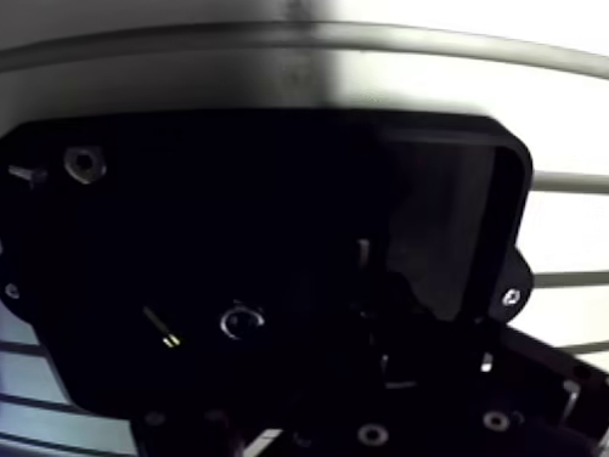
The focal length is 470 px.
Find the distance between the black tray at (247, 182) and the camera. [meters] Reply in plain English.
The black tray at (247, 182) appears at a camera distance of 0.161m.
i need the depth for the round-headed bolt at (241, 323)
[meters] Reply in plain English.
The round-headed bolt at (241, 323) has a depth from the camera of 0.187m.
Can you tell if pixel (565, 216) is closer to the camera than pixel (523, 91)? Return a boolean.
False
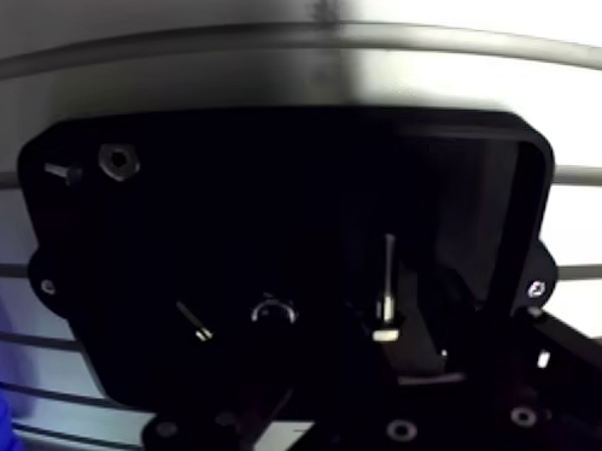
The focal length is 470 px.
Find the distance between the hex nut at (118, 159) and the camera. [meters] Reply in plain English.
The hex nut at (118, 159) appears at a camera distance of 0.163m.
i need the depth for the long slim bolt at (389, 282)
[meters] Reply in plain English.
The long slim bolt at (389, 282) has a depth from the camera of 0.178m.
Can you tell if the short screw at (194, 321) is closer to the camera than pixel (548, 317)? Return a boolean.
False
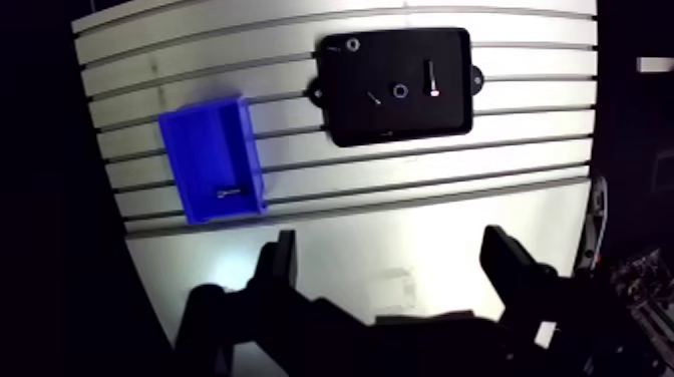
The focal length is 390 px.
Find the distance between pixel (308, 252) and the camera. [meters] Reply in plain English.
Pixel (308, 252) appears at a camera distance of 0.584m.
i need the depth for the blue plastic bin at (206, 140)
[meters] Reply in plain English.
The blue plastic bin at (206, 140) has a depth from the camera of 0.514m.
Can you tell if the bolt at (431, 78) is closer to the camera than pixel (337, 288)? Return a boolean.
True
